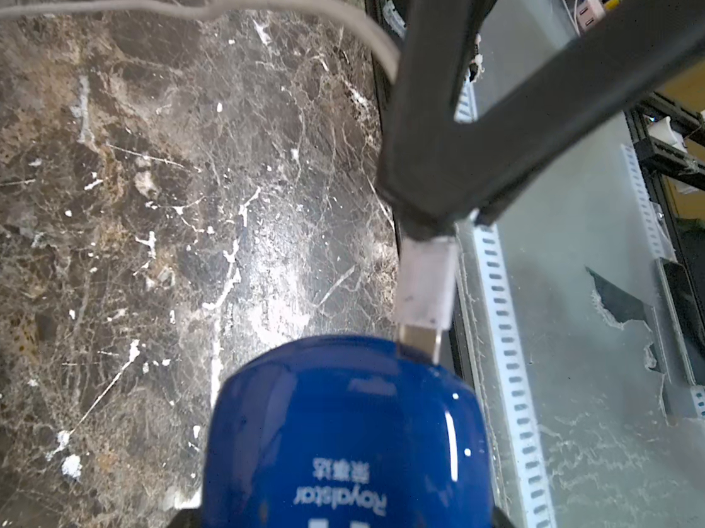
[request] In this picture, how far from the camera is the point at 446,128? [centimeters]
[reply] 7.0 cm
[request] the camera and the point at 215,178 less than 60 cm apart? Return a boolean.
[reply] True
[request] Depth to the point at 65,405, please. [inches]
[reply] 7.7 in
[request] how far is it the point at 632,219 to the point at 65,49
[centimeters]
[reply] 66.5 cm
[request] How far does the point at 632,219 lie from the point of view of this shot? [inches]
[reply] 23.9 in
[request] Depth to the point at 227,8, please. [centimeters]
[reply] 32.0 cm
